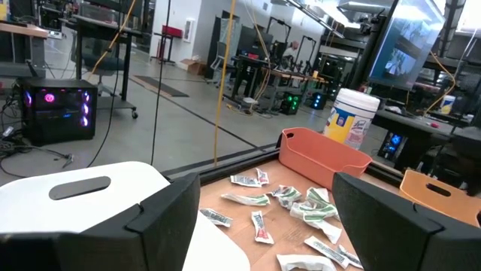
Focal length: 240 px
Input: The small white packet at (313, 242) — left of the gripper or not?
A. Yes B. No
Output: B
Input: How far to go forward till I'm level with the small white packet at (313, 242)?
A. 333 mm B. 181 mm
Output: B
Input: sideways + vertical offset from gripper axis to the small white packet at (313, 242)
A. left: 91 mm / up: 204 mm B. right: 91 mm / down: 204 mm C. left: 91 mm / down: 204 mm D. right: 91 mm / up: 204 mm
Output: B
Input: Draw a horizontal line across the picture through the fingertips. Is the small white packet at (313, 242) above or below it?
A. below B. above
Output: A
